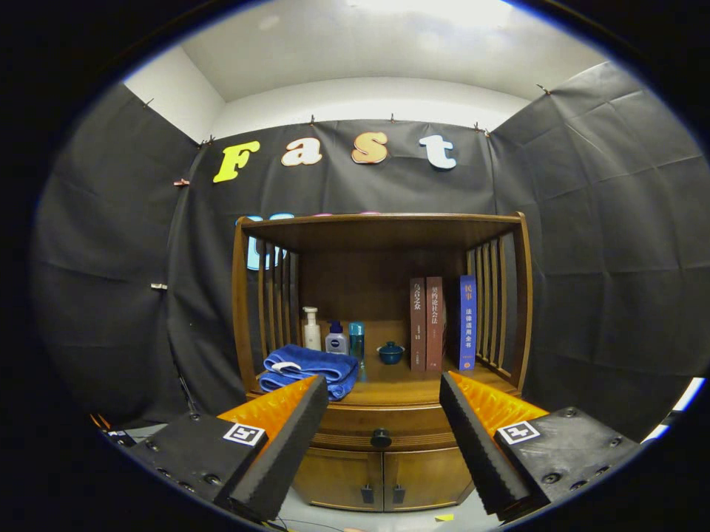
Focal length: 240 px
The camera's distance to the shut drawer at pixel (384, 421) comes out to 341 millimetres.
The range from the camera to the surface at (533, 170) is 929 millimetres.
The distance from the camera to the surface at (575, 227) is 666 millimetres.
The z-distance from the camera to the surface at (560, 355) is 645 millimetres.
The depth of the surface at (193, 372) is 1048 millimetres.
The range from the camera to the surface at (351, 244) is 656 millimetres.
